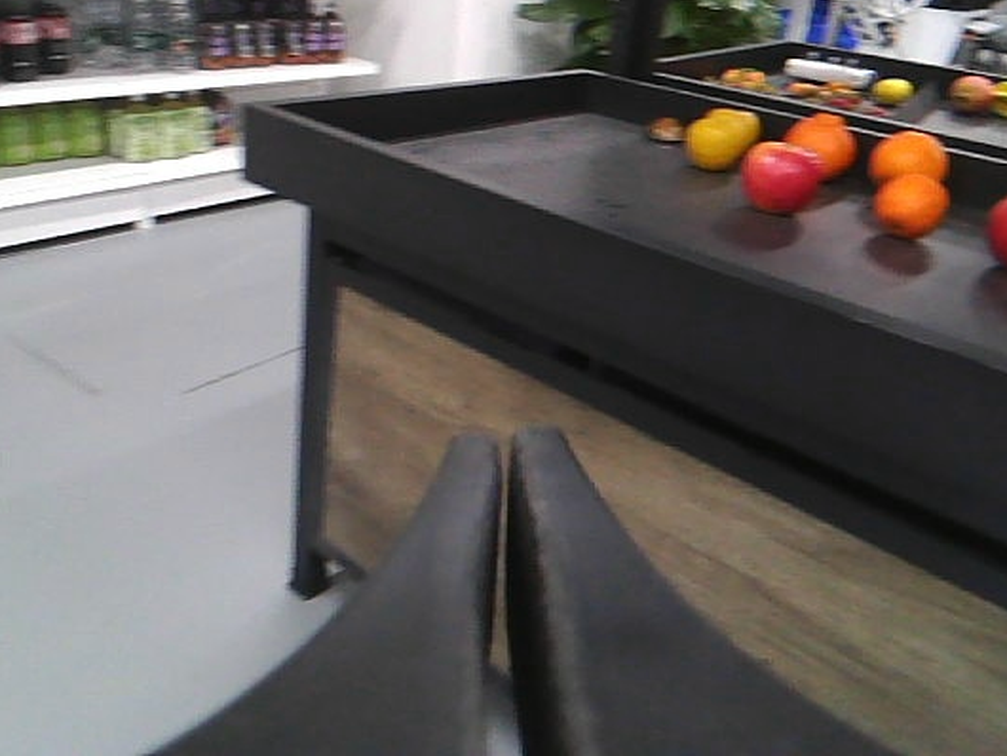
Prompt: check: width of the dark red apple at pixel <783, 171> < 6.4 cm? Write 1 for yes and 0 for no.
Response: 0

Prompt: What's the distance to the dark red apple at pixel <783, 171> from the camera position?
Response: Somewhere near 114.9 cm.

